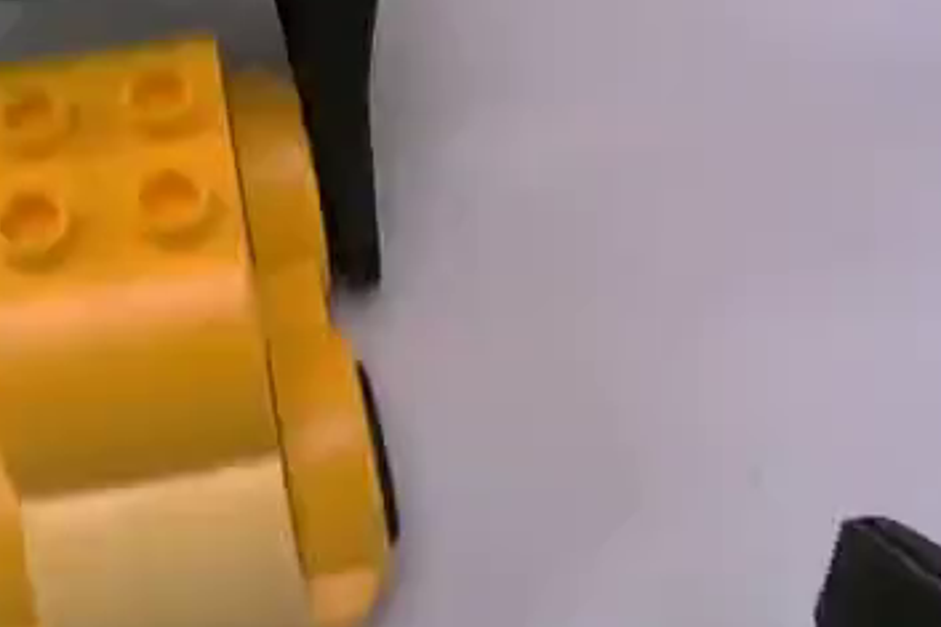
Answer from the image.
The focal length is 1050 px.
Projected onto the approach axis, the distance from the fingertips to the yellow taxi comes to 0.031 m.
